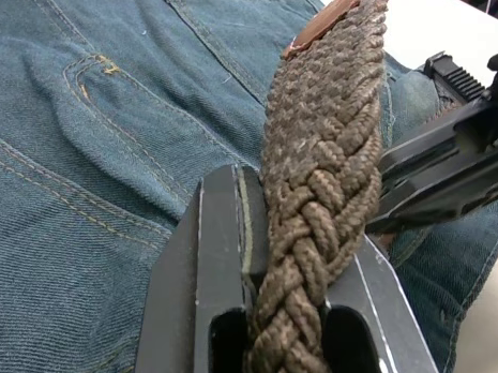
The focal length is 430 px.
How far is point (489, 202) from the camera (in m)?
0.164
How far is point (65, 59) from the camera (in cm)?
24.3
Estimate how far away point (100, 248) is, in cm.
16.9
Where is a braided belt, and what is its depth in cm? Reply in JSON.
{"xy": [323, 173], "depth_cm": 6.3}
